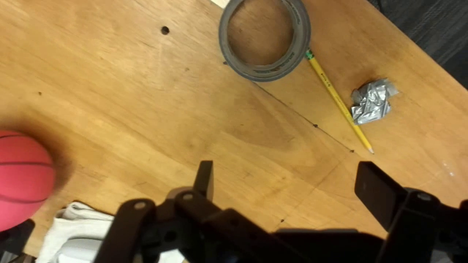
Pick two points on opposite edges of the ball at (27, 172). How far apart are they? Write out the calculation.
Physical span ~ 9.8 cm
Opposite edges: (27, 136), (27, 218)
Apparent span = 218 - 136 = 82 px
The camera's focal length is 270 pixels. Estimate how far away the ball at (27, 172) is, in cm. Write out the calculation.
Depth = focal length * physical span / apparent span = 270 * 9.8 / 82 = 32.3 cm
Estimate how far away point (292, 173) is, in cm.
38.6
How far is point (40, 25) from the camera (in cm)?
29.8
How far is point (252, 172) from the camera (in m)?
0.384
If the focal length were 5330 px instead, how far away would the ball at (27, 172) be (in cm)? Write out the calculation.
Depth = focal length * physical span / apparent span = 5330 * 9.8 / 82 = 637.0 cm
